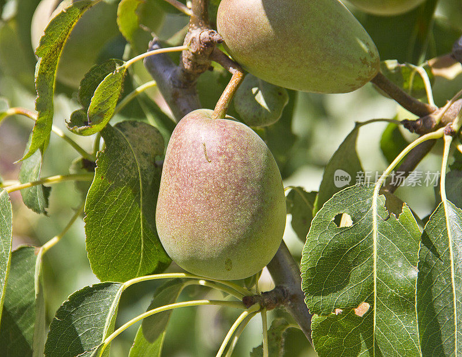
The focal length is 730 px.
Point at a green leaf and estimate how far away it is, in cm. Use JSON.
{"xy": [125, 204], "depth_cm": 32.9}
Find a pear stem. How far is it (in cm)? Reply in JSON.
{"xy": [230, 86], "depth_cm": 31.2}
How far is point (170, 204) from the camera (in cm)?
29.9
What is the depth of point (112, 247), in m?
0.329
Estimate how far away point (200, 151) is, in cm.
29.4
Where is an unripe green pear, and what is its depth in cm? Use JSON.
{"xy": [219, 199], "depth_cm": 29.0}
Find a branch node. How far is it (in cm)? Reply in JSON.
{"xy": [268, 299], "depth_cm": 33.5}
